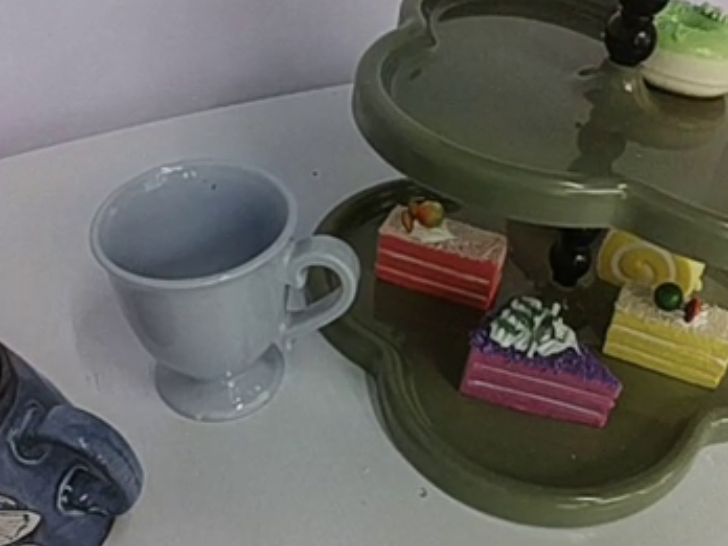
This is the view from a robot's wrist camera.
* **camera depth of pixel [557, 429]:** 31.3 cm
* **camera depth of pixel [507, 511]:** 28.3 cm
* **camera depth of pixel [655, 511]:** 28.6 cm
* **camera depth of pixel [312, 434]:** 32.0 cm
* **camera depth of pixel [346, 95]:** 56.4 cm
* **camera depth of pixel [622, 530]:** 27.9 cm
